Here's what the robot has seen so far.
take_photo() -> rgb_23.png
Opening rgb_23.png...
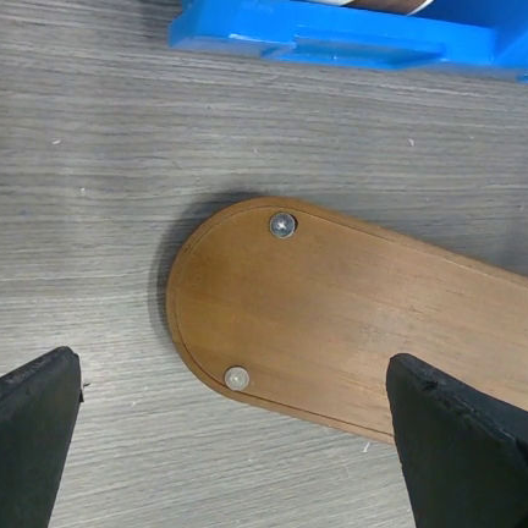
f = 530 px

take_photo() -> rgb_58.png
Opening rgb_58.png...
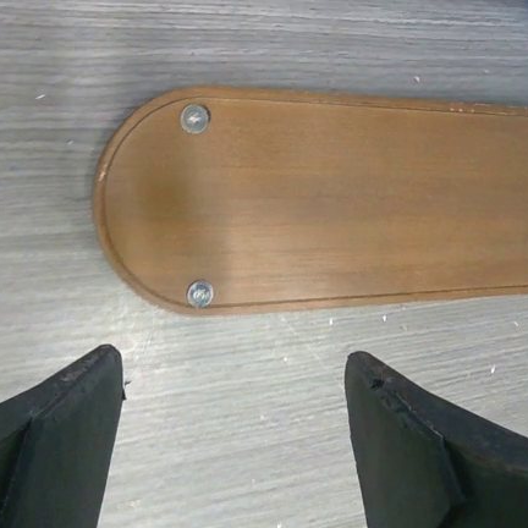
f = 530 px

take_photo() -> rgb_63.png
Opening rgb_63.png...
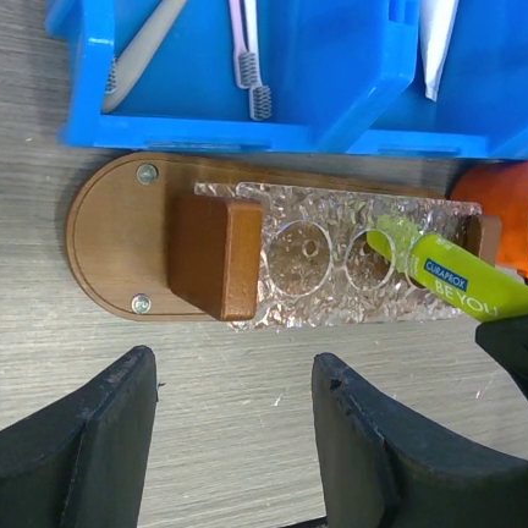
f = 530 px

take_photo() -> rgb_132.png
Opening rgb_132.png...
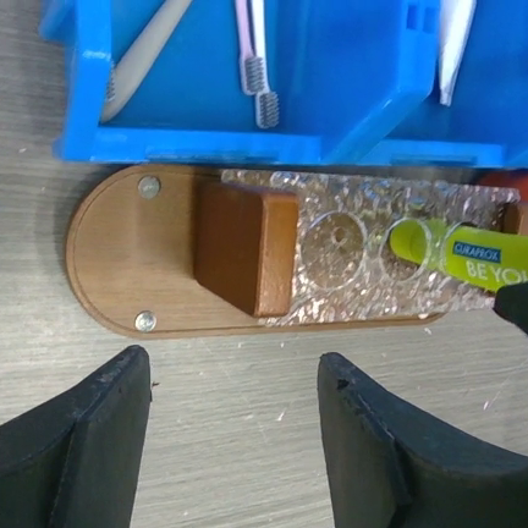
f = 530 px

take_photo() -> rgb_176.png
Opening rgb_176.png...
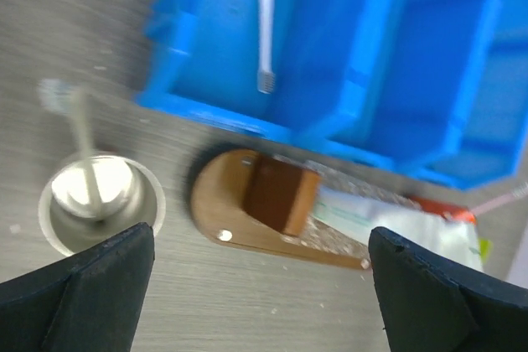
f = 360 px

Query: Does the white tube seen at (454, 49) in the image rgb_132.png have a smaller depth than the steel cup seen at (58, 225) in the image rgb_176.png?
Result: Nope.
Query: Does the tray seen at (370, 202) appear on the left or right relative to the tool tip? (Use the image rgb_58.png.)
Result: right
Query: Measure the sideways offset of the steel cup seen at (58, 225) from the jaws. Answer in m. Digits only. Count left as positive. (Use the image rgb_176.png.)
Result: 0.147
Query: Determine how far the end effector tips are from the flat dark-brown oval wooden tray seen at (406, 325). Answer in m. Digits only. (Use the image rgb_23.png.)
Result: 0.132
